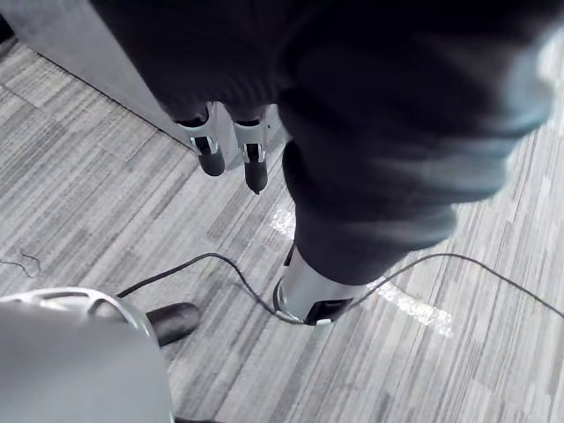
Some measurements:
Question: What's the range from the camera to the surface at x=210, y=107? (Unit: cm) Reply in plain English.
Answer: The camera sees the surface at x=210, y=107 at a depth of 10 cm.

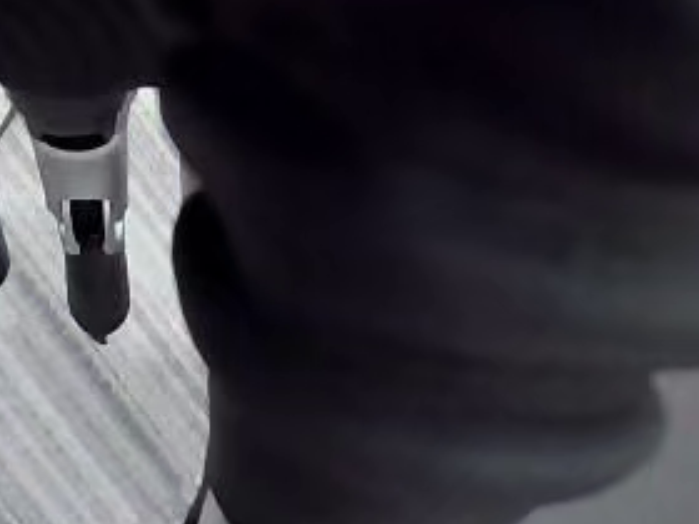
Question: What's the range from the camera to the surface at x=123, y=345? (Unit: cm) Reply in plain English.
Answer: The camera sees the surface at x=123, y=345 at a depth of 67 cm.

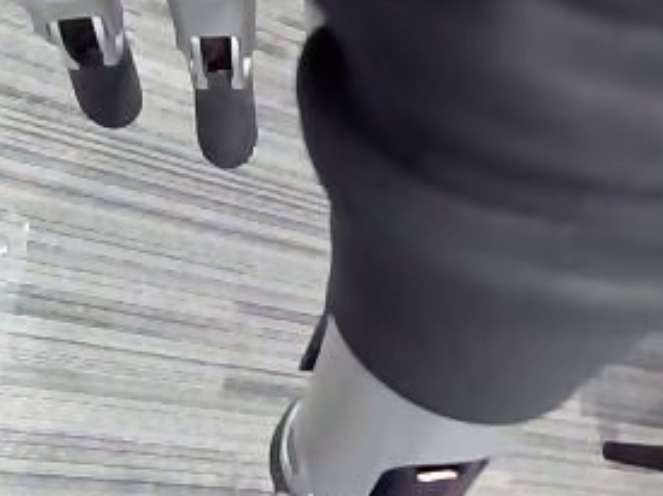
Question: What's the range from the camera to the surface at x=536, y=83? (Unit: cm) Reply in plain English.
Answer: The camera sees the surface at x=536, y=83 at a depth of 6 cm.

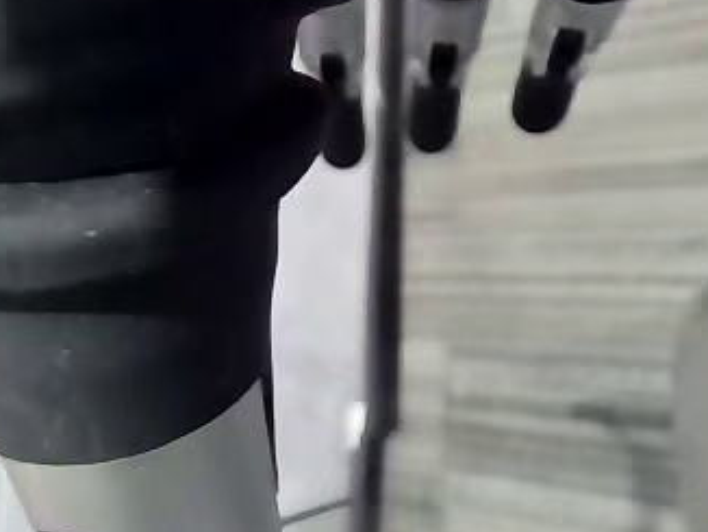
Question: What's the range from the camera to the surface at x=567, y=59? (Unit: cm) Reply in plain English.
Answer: The camera sees the surface at x=567, y=59 at a depth of 15 cm.

